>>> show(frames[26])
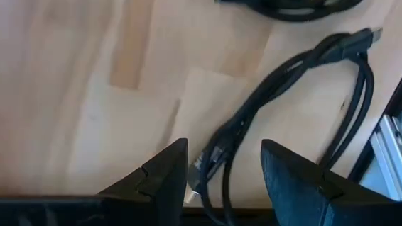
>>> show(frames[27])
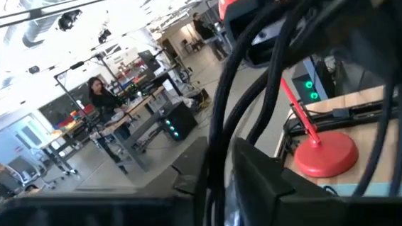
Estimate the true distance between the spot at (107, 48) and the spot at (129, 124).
2046 millimeters
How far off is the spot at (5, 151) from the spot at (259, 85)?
5421 millimeters
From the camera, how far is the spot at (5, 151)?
4134 millimeters
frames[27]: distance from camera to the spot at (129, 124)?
3693 millimeters
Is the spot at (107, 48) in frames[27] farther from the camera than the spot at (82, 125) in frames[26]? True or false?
true
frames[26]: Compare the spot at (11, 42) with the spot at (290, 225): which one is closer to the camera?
the spot at (290, 225)
